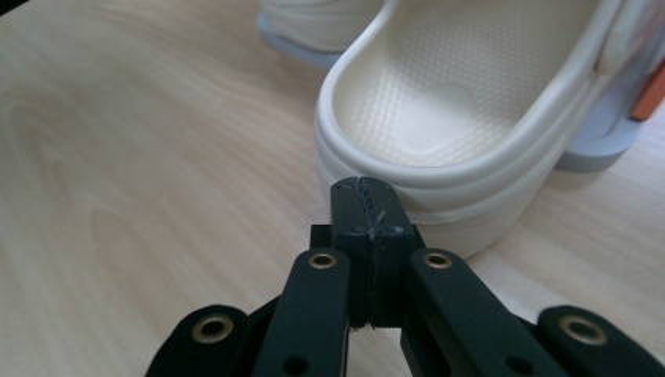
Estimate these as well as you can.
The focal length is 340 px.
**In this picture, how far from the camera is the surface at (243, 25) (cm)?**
Approximately 26.9cm.

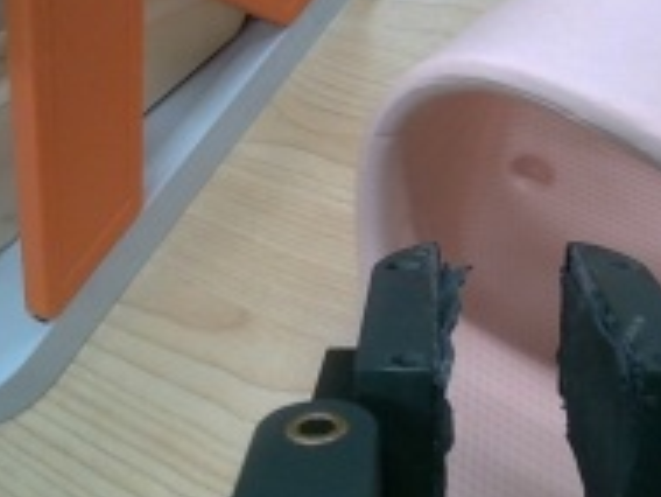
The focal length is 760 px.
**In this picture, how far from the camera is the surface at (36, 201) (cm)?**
Approximately 17.8cm.

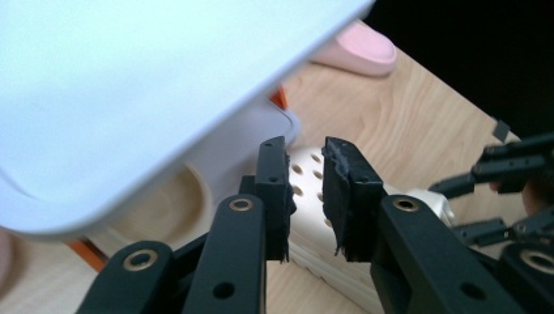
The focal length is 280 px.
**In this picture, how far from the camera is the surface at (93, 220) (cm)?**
Approximately 8.3cm.

